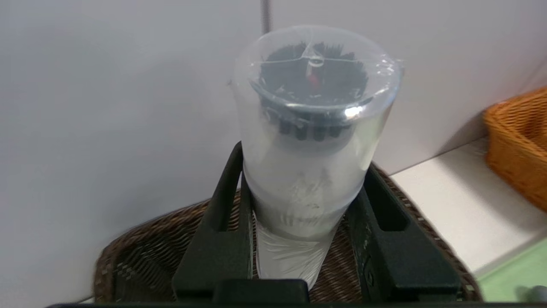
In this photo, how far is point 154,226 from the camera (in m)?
0.263

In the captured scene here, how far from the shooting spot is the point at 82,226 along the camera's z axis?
242 millimetres

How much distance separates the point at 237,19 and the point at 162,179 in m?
0.148

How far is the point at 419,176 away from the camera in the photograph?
434 mm

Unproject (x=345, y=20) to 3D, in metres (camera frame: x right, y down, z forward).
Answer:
(0.054, -0.102, 0.207)

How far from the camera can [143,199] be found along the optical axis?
9.88 inches

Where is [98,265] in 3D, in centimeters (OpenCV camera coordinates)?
(-15.3, 9.7, 24.0)

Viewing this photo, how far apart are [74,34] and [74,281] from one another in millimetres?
273

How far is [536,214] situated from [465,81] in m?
0.218

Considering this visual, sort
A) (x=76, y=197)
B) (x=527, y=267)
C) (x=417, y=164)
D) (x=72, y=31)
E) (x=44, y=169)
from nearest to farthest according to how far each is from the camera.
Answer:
1. (x=72, y=31)
2. (x=44, y=169)
3. (x=76, y=197)
4. (x=527, y=267)
5. (x=417, y=164)

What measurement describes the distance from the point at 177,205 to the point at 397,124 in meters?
0.275

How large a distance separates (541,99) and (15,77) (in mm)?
617

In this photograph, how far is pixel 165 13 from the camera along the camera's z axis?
6.12 inches

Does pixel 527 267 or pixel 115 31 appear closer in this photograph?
pixel 115 31

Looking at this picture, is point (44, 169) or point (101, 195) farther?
point (101, 195)

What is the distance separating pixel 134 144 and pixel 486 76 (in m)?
0.416

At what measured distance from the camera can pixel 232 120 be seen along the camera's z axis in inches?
9.06

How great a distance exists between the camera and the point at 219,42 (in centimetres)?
18.0

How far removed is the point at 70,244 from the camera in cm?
25.3

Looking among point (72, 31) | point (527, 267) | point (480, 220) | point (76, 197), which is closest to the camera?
point (72, 31)

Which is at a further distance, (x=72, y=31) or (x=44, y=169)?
(x=44, y=169)

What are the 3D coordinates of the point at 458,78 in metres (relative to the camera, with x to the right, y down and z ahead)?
(0.224, -0.093, 0.329)

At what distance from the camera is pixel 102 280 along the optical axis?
0.232 metres
